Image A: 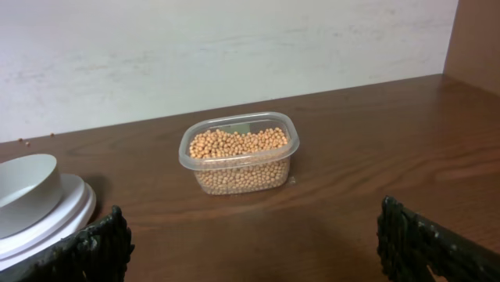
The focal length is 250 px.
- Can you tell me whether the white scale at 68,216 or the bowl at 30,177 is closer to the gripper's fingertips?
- the white scale
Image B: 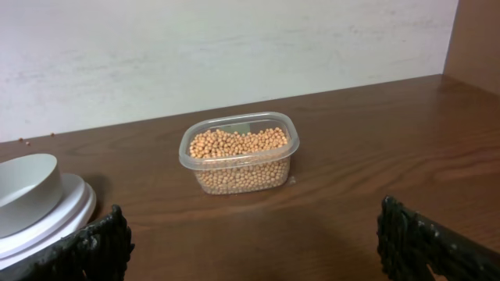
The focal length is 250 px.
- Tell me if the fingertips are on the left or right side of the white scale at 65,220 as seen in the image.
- right
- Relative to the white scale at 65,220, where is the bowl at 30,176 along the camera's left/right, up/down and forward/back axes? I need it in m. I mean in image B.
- left 0.083 metres; up 0.047 metres; forward 0.045 metres
